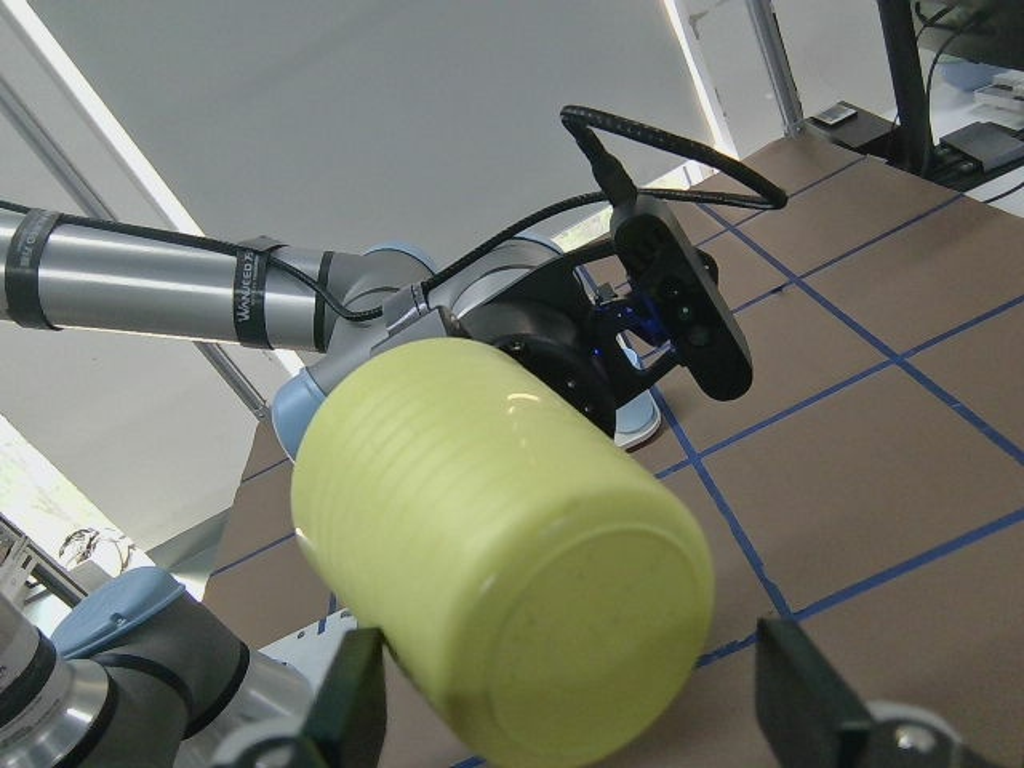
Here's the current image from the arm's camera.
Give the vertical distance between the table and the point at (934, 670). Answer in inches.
0.0 inches.

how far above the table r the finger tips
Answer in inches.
16.8 inches.

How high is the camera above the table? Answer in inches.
21.7 inches.

